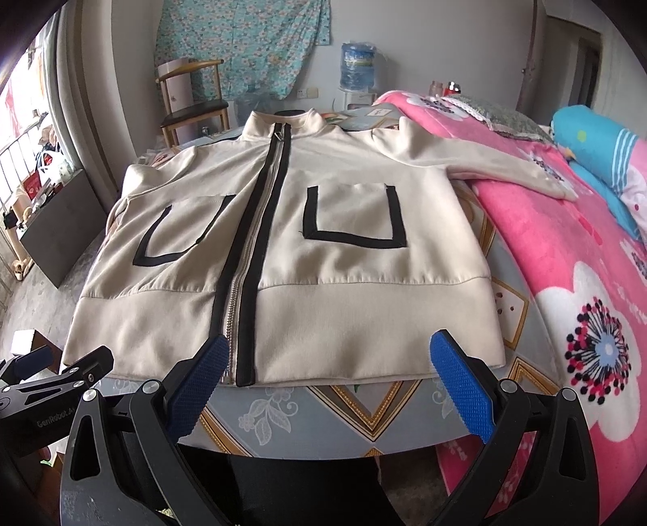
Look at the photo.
Query: Camera distance of the spot at (424, 334)? [metres] Number only.
Result: 0.201
Query: Give me the direct distance from the spot at (424, 334) to the spot at (388, 68). [metres] Number only.
Result: 2.158
Query: What's the distance from my viewpoint to the spot at (382, 132)? [metres] Number only.
Result: 0.456
